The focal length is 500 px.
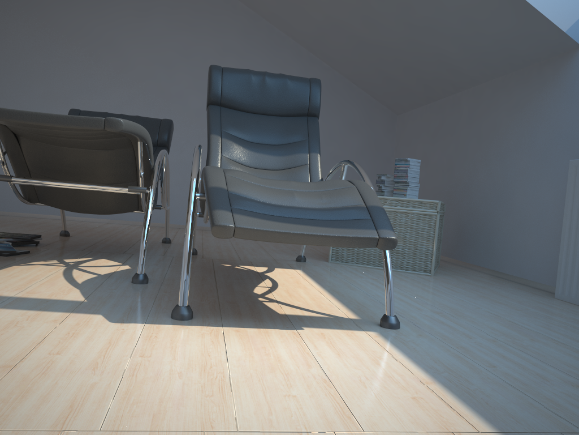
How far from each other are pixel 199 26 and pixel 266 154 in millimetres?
3072

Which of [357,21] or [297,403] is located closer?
[297,403]

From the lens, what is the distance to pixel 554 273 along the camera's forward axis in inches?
122

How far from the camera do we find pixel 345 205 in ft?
6.21

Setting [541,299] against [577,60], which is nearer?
[541,299]

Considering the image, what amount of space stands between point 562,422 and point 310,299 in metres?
1.25

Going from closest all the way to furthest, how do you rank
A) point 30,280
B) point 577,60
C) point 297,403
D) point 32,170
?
point 297,403 < point 30,280 < point 32,170 < point 577,60

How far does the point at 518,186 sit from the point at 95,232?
339 cm

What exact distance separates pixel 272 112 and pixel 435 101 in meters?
2.34

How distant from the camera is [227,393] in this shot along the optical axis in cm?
112

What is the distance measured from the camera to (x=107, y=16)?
5.26 metres

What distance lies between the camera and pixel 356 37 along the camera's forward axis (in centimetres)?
464

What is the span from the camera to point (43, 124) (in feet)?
6.12

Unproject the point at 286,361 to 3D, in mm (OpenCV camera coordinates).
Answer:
(-9, 394, 1374)

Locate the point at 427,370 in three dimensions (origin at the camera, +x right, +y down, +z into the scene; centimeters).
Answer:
(39, 43, 140)

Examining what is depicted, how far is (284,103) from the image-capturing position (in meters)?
3.21

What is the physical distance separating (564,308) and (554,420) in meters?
1.68

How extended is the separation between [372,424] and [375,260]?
8.35ft

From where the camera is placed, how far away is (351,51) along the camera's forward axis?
4.99 m

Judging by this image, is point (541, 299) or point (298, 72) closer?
point (541, 299)

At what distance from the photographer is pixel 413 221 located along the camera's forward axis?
11.3 ft

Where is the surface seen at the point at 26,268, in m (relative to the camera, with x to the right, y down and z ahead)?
(-1.25, 0.24, 2.39)

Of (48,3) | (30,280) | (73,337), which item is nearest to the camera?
(73,337)
